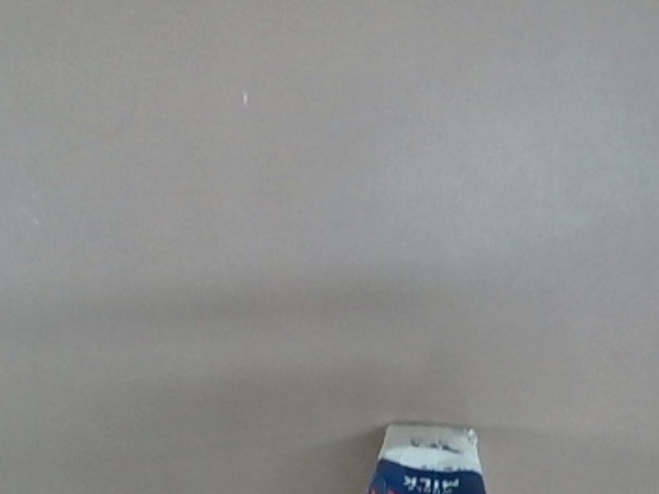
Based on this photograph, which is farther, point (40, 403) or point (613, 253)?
point (40, 403)

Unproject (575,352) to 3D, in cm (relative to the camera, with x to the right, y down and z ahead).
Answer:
(19.7, 8.5, 56.5)

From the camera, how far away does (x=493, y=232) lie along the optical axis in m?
0.57

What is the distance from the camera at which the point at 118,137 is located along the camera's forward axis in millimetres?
610

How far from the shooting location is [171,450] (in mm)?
610

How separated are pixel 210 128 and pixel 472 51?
219 mm

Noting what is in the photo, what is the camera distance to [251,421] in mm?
601

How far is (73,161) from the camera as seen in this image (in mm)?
615

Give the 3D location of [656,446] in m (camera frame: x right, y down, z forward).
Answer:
(0.262, 0.160, 0.558)

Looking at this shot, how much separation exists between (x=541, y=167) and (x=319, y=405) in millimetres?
263

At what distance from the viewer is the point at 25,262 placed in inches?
24.53

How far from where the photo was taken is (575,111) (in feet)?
1.84

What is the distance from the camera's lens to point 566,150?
0.56m

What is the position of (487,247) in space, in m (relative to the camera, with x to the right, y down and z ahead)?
(0.126, 0.001, 0.572)

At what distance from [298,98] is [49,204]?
22.6 cm

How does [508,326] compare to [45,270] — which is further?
[45,270]

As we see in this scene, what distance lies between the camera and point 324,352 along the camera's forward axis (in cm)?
59.1

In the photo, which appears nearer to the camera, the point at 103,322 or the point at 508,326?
the point at 508,326

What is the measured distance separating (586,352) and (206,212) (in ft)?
1.07

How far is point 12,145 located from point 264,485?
35.2 centimetres

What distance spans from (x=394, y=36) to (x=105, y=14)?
236 mm
